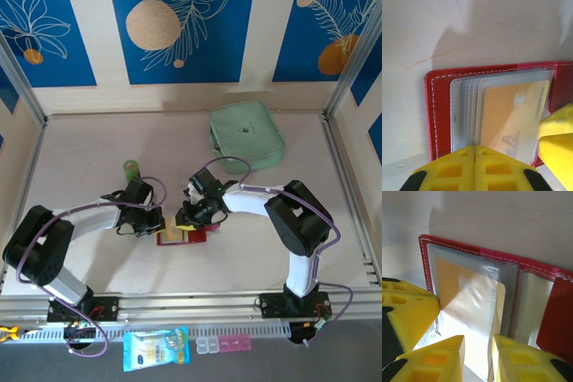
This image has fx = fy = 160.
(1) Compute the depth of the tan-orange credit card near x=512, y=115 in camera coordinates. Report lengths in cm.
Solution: 9.8
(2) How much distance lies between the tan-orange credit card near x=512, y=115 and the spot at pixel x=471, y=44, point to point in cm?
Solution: 4.9
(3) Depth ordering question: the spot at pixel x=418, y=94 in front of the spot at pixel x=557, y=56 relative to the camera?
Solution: Yes
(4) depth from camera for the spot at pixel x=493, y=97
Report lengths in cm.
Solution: 8.5
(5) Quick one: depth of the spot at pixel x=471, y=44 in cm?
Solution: 8.2
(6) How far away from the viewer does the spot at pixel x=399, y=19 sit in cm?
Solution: 6.1
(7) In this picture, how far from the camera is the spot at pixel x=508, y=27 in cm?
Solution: 9.1
